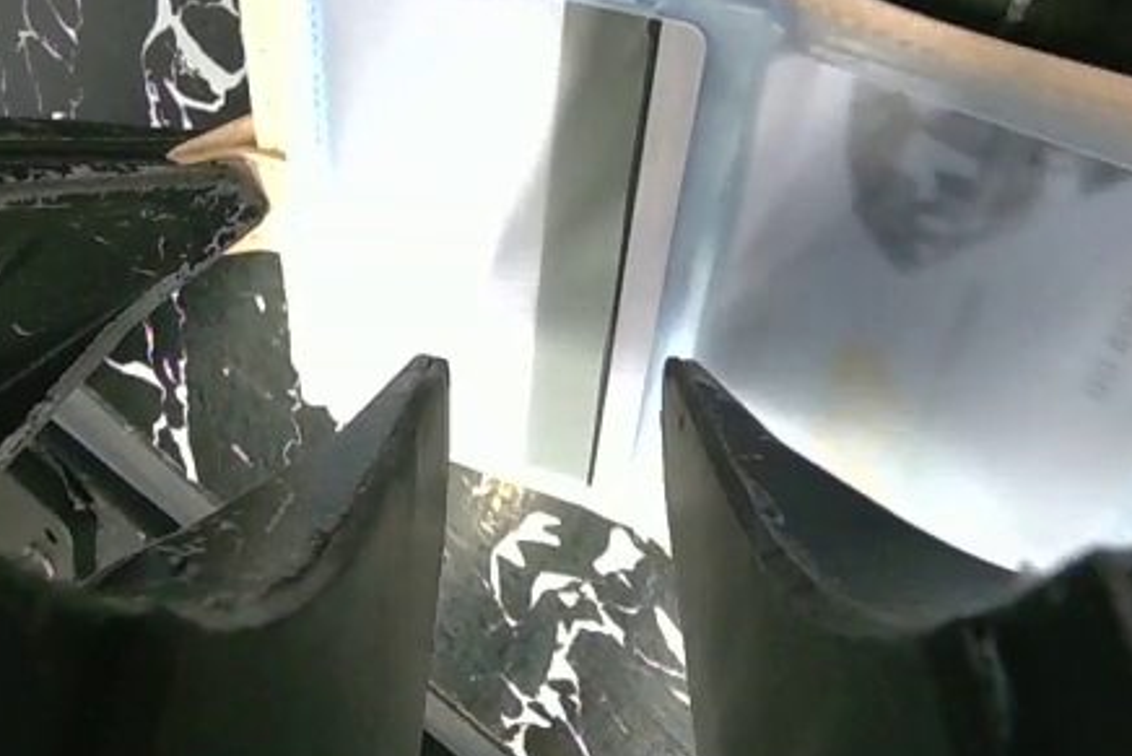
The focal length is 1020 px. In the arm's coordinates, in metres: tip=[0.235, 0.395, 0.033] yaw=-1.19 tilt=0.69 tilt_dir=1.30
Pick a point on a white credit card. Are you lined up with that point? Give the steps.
White credit card: pixel (627, 245)
Going straight down, the gripper lands at: (603, 349)
Gap right in the picture ≈ 0.005 m
Gap up in the picture ≈ 0.020 m
Picture right, in the arm's axes = (cos(yaw), sin(yaw)) = (cos(-1.19), sin(-1.19)) = (0.372, -0.928)
Picture up, in the arm's axes = (-sin(yaw), cos(yaw)) = (0.928, 0.372)
Move = gap right · picture right + gap up · picture up = 0.005 · (0.372, -0.928) + 0.020 · (0.928, 0.372) = (0.020, 0.003) m
New position = tip + move = (0.235, 0.395) + (0.020, 0.003) = (0.255, 0.398) m
Distance to move = √(0.020² + 0.003²) = 0.02022 m
Lined up (within 0.02 m)? 0.02022 ≥ 0.02, so no
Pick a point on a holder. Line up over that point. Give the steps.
Holder: pixel (1081, 320)
Going straight down, the gripper lands at: (603, 349)
Gap right in the picture ≈ 0.064 m
Gap up in the picture ≈ 0.023 m
Picture right, in the arm's axes = (cos(yaw), sin(yaw)) = (cos(-1.19), sin(-1.19)) = (0.372, -0.928)
Picture up, in the arm's axes = (-sin(yaw), cos(yaw)) = (0.928, 0.372)
Move = gap right · picture right + gap up · picture up = 0.064 · (0.372, -0.928) + 0.023 · (0.928, 0.372) = (0.045, -0.051) m
New position = tip + move = (0.235, 0.395) + (0.045, -0.051) = (0.280, 0.344) m
Distance to move = √(0.045² + (-0.051)²) = 0.068 m
Lined up already (within 0.02 m)? 0.068 ≥ 0.02, so no
